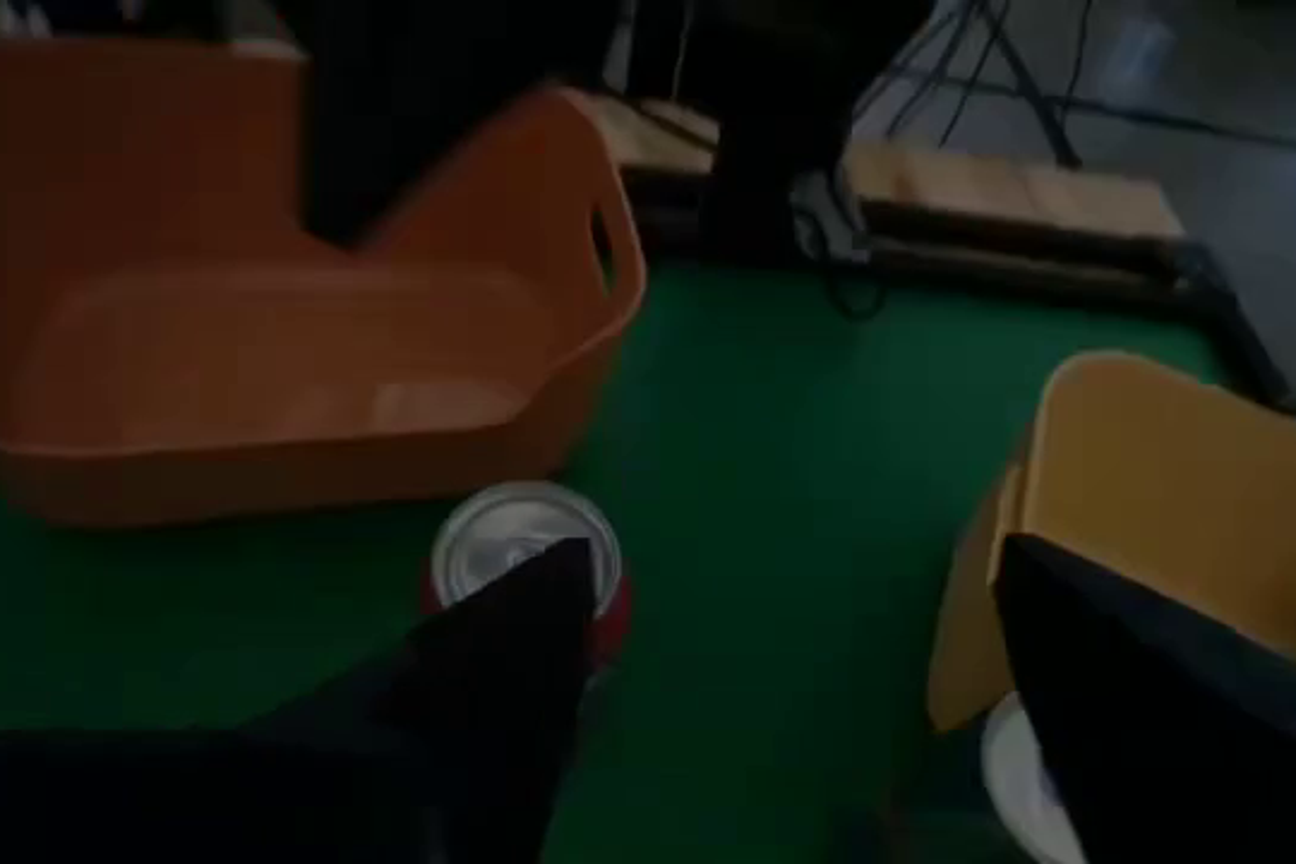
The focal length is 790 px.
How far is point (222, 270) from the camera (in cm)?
40.0
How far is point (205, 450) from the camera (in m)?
0.271
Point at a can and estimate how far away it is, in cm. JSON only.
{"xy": [519, 517], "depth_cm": 23.9}
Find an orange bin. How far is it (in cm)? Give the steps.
Pixel: (200, 368)
Edges: (287, 61), (287, 507)
Size in the image = 507 - 61 = 446 px
Physical size: about 19.6 cm
Distance from the camera = focal length * physical size / size in the image = 790 * 19.6 / 446 = 34.7 cm
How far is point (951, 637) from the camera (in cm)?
33.5
